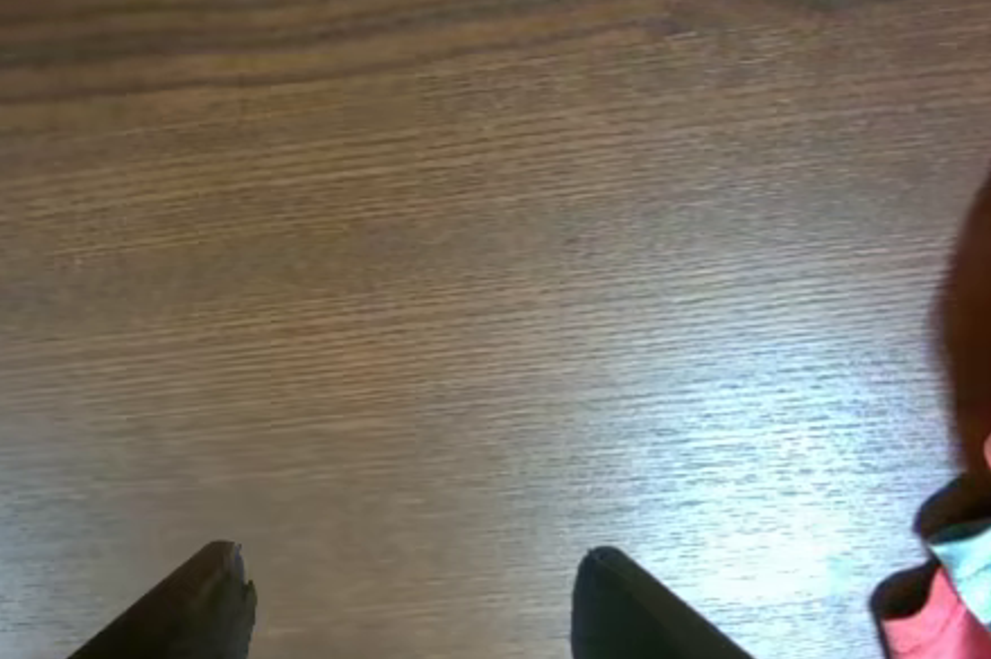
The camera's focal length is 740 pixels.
Which side of the fingers is the grey garment near (989, 554) on, and how far over? In centimetres, please. Answer: 18.3 cm to the right
how far ahead of the gripper tips is the grey garment near (989, 554) along its axis
In centimetres, please. Answer: 10.6 cm
